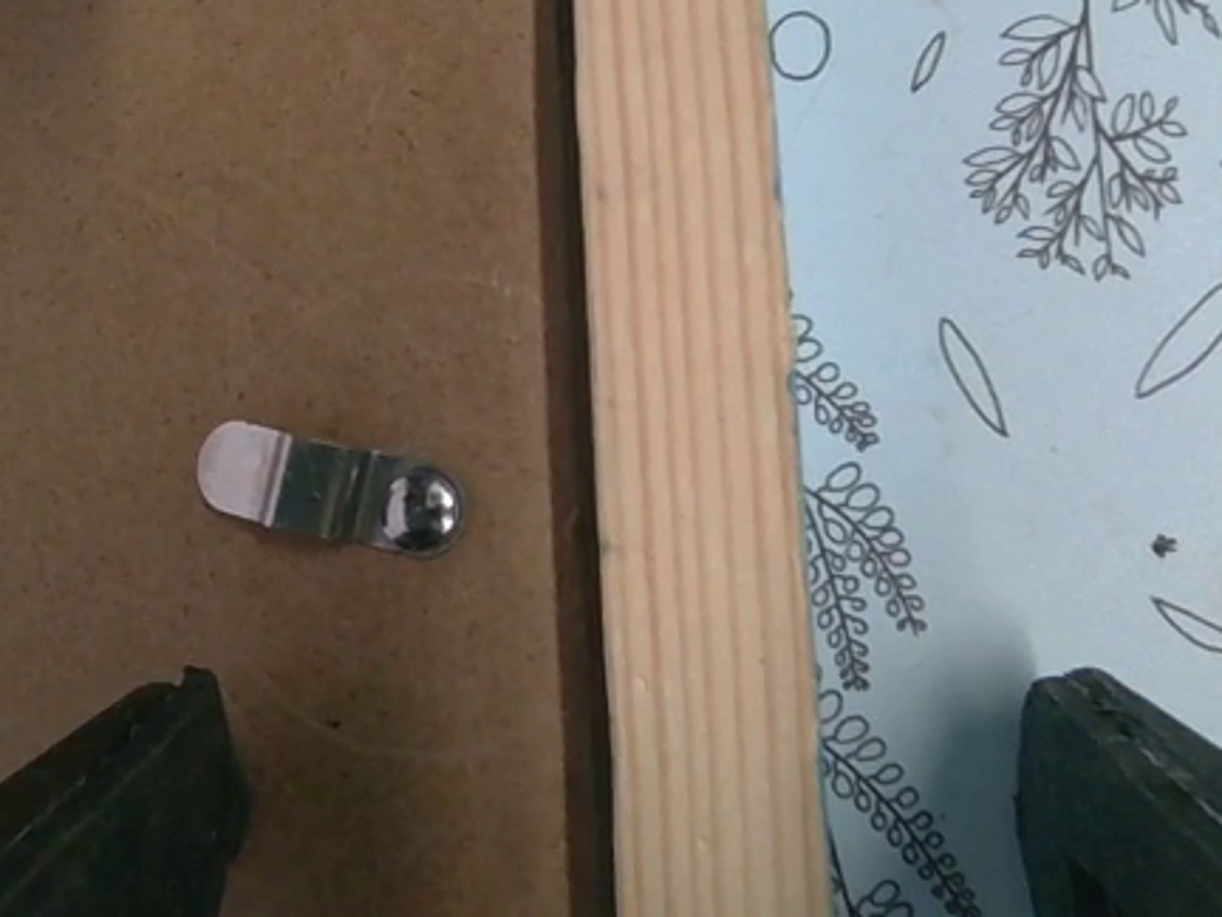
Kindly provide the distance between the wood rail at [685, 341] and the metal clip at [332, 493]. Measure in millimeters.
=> Straight line: 31 millimeters.
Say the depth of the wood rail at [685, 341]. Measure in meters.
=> I'd say 0.093 meters.
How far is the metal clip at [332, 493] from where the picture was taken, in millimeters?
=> 97 millimeters, roughly.
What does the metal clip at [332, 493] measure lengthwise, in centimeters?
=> around 2.2 centimeters
